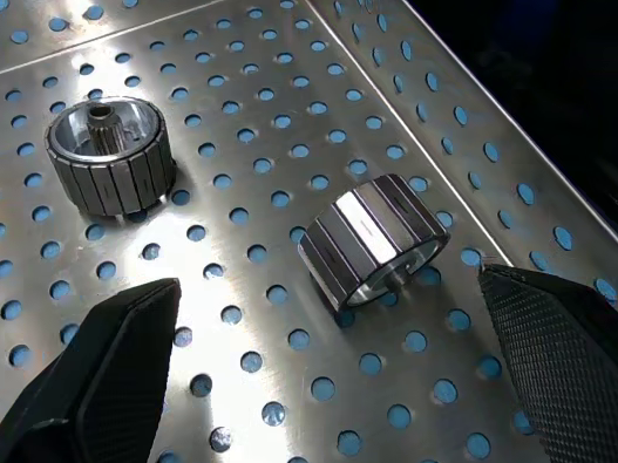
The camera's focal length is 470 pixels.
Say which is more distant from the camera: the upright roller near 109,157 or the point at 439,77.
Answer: point at 439,77
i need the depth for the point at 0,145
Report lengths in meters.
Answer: 0.166
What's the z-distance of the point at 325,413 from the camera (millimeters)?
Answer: 132
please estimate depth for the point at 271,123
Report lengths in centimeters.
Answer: 17.8
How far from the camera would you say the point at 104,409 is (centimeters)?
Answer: 6.6
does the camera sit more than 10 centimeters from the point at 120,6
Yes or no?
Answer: yes
